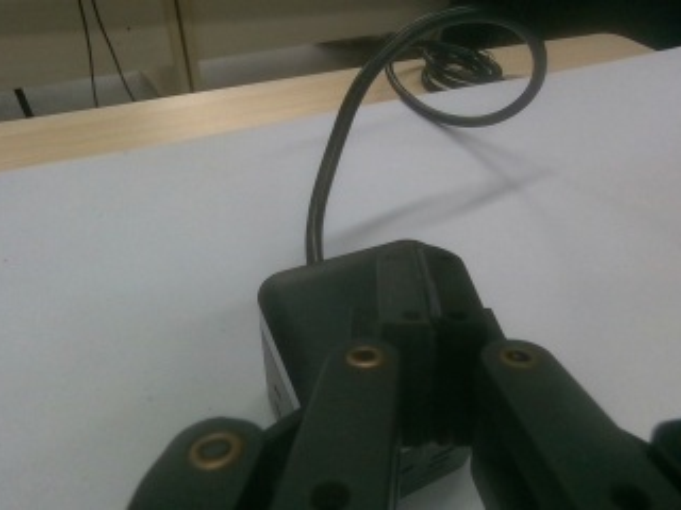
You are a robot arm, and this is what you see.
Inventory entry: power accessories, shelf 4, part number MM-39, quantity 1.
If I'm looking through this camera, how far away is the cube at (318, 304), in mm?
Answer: 132
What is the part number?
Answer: The part number is MM-39.
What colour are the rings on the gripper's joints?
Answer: Brass or gold
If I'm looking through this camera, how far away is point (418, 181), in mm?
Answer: 274
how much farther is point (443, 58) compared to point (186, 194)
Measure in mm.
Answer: 155
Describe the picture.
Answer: A black gripper is at a dark, box-shaped device with a thick cable that loops across a white surface on a wooden table.
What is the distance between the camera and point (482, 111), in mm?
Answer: 340
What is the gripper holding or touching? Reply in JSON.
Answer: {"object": "black box-shaped device with a cable"}
